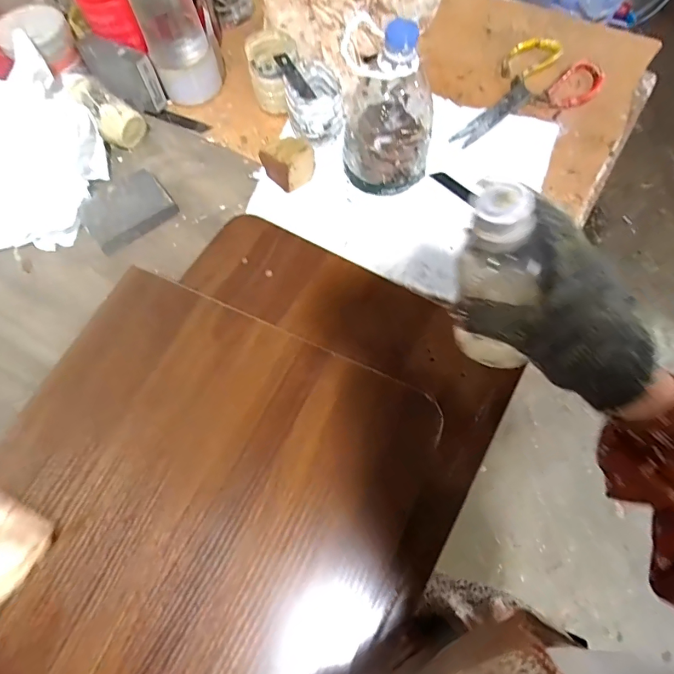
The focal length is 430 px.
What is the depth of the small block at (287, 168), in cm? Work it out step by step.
Edge pixels: (266, 174), (313, 150)
True size across the line of sight: about 6.3 cm
Apparent size = sqrt((313 - 266)^2 + (174 - 150)^2) = 53 px
Distance from the camera = focal length * true size / apparent size = 430 * 6.3 / 53 = 51.1 cm
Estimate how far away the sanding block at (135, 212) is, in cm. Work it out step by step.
Edge pixels: (88, 232), (164, 186)
True size across the line of sight: about 10.6 cm
Apparent size = sqrt((164 - 88)^2 + (232 - 186)^2) = 89 px
Distance from the camera = focal length * true size / apparent size = 430 * 10.6 / 89 = 51.2 cm
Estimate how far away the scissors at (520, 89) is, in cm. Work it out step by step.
Edge pixels: (451, 137), (604, 79)
True size across the line of sight: about 21.5 cm
Apparent size = sqrt((604 - 451)^2 + (137 - 79)^2) = 164 px
Distance from the camera = focal length * true size / apparent size = 430 * 21.5 / 164 = 56.4 cm
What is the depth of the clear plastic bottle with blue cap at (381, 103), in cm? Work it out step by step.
Edge pixels: (388, 21), (392, 194)
True size across the line of sight: about 18.6 cm
Apparent size = sqrt((392 - 388)^2 + (194 - 21)^2) = 173 px
Distance from the camera = focal length * true size / apparent size = 430 * 18.6 / 173 = 46.2 cm
